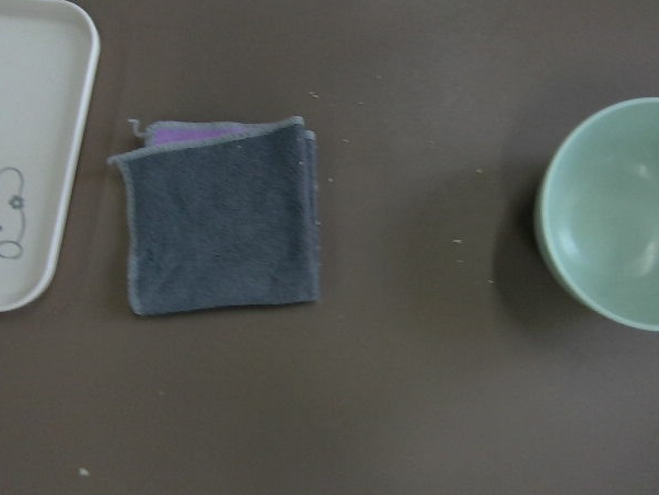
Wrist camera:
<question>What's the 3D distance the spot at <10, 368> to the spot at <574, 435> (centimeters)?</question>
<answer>It's about 37.7 centimetres.</answer>
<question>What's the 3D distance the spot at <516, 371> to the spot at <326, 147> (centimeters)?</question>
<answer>It's about 19.8 centimetres.</answer>
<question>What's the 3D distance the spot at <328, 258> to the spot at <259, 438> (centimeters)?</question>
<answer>It's about 12.6 centimetres.</answer>
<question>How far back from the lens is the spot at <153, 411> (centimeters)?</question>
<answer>Around 33.8 centimetres.</answer>
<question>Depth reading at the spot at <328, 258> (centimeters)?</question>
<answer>Around 34.5 centimetres.</answer>
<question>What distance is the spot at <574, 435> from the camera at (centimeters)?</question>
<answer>32.5 centimetres or so.</answer>
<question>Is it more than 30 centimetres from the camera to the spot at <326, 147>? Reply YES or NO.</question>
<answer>YES.</answer>
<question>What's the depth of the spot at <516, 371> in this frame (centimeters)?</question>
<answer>The spot at <516, 371> sits about 33.2 centimetres away.</answer>
